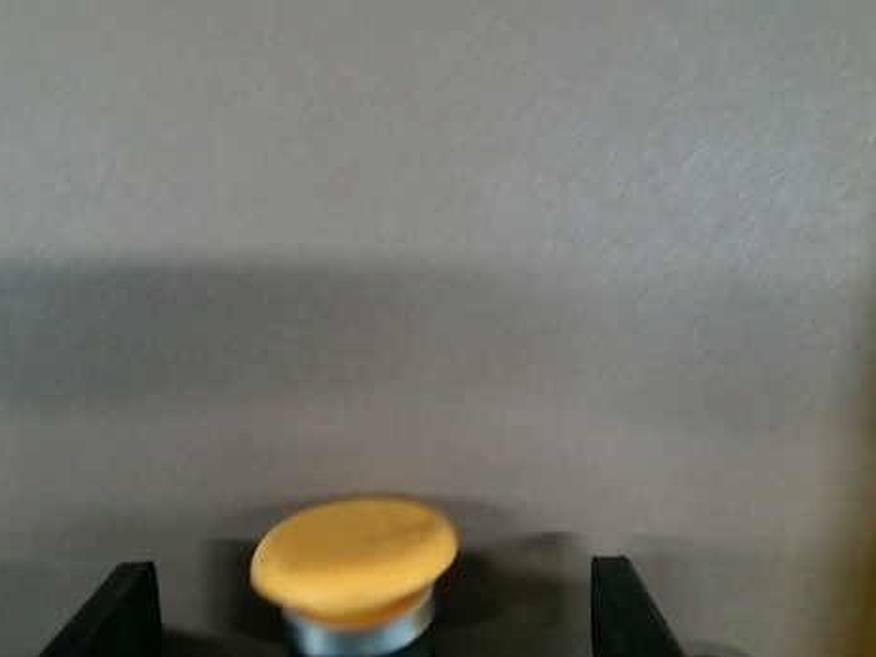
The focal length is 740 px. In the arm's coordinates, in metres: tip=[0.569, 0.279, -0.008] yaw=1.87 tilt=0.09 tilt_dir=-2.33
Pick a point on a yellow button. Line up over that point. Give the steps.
Yellow button: pixel (352, 580)
Going straight down, the gripper lands at: (375, 574)
Offset right in the picture ~ 0.000 m
Offset up in the picture ~ 0.013 m
Picture right, in the arm's axes = (cos(yaw), sin(yaw)) = (cos(1.87), sin(1.87)) = (-0.295, 0.956)
Picture up, in the arm's axes = (-sin(yaw), cos(yaw)) = (-0.956, -0.295)
Move = offset right * picture right + offset up * picture up = 0.000 * (-0.295, 0.956) + 0.013 * (-0.956, -0.295) = (-0.012, -0.004) m
Target = tip + move = (0.569, 0.279) + (-0.012, -0.004) = (0.557, 0.275) m
Length of the move = sqrt((-0.012)**2 + (-0.004)**2) = 0.013 m
Lined up before moving (within 0.02 m)? 0.013 < 0.02, so yes
